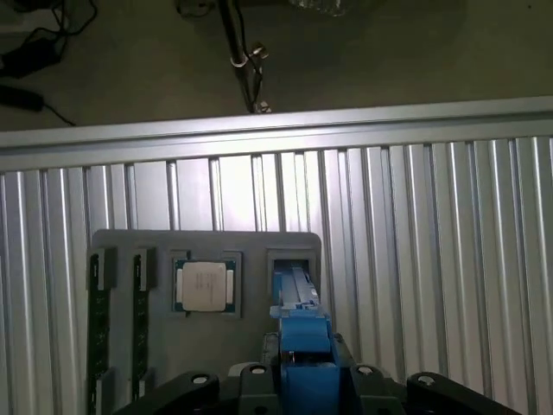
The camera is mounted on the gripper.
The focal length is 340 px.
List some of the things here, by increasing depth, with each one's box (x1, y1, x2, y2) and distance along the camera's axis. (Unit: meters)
1. green RAM module: [87, 253, 110, 415], 0.283 m
2. gray plastic tray: [89, 230, 321, 413], 0.298 m
3. black power adapter: [1, 38, 60, 79], 1.150 m

